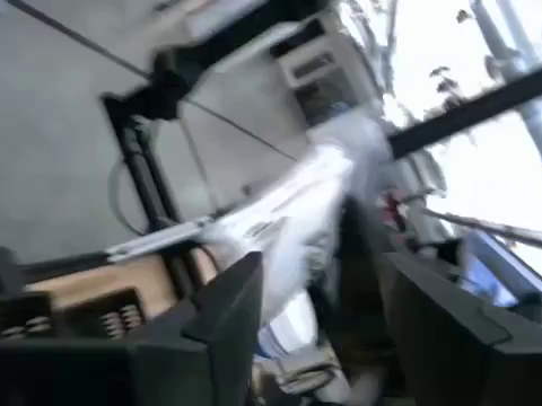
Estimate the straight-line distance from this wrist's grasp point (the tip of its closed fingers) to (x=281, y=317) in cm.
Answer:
32.5

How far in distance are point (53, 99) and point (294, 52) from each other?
15.086 feet

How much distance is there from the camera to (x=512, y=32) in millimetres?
2995

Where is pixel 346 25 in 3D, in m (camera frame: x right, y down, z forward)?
(1.123, -2.650, 5.410)

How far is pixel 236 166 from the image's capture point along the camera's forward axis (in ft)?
11.688

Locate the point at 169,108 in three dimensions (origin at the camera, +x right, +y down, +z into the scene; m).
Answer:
(-0.168, -0.157, 0.621)

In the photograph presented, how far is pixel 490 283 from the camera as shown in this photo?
1036 millimetres

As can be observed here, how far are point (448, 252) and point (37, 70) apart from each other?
2065mm

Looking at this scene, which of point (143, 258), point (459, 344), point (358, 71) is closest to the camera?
point (459, 344)

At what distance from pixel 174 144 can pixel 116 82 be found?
0.561 m

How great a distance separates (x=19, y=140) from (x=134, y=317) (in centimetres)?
143.7

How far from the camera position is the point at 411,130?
19.44 inches

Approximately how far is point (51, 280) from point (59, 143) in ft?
5.049

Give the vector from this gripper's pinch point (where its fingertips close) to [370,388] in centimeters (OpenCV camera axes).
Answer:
(3.7, 7.9, 8.2)

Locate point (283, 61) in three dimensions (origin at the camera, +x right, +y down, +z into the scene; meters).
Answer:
(0.211, -2.248, 5.819)

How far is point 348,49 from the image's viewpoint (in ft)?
17.890

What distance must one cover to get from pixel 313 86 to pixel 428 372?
5.969 metres

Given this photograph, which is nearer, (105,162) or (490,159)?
(105,162)

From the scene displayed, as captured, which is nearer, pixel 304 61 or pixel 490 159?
pixel 490 159

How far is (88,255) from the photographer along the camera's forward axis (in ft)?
1.516

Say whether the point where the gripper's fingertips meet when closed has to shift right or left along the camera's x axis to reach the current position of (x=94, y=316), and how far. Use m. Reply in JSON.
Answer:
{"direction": "left", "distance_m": 0.217}

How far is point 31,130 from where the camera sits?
1597mm

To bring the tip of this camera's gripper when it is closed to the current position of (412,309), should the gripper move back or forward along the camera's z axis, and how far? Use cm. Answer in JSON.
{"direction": "back", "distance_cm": 2.6}

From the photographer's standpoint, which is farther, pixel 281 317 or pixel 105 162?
pixel 105 162

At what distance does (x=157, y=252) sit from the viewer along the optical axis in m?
0.585

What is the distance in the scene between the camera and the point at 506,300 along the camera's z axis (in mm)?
951

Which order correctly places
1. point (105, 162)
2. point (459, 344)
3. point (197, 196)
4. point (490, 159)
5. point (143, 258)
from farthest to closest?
point (490, 159)
point (197, 196)
point (105, 162)
point (143, 258)
point (459, 344)
